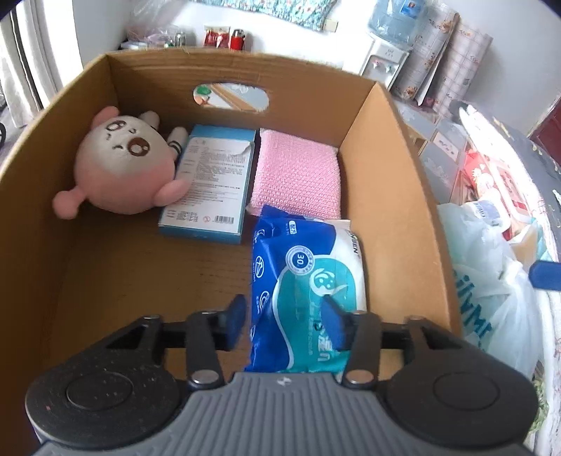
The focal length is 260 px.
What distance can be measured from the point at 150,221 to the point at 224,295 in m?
0.095

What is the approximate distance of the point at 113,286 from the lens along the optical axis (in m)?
0.181

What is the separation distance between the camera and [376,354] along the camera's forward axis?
0.071m

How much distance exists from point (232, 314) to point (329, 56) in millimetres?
1763

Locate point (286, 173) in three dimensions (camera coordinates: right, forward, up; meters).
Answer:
(0.002, 0.237, 0.061)

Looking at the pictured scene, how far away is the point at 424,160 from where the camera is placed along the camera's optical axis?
0.361 m

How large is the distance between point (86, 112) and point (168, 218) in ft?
0.437

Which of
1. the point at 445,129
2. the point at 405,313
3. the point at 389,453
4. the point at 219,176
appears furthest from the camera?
the point at 445,129

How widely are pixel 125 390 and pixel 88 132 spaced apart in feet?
0.770

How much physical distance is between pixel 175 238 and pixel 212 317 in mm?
133

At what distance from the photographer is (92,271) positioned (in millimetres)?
180

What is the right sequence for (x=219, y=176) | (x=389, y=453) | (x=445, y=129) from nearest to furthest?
(x=389, y=453)
(x=219, y=176)
(x=445, y=129)

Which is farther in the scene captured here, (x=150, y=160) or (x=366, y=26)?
(x=366, y=26)

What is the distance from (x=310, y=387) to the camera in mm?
57

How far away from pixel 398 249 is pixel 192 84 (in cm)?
24.5

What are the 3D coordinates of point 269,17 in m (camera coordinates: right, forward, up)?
(-0.088, 1.114, 1.293)

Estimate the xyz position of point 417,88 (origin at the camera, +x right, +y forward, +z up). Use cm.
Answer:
(86.6, 133.3, 98.0)

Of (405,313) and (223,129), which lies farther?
(223,129)

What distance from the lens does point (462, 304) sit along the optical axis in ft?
0.484

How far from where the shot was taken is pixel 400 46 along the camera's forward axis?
3.516 ft

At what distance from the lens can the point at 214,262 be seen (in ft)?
0.692

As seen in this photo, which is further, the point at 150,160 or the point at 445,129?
the point at 445,129

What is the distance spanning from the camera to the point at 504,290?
150 mm
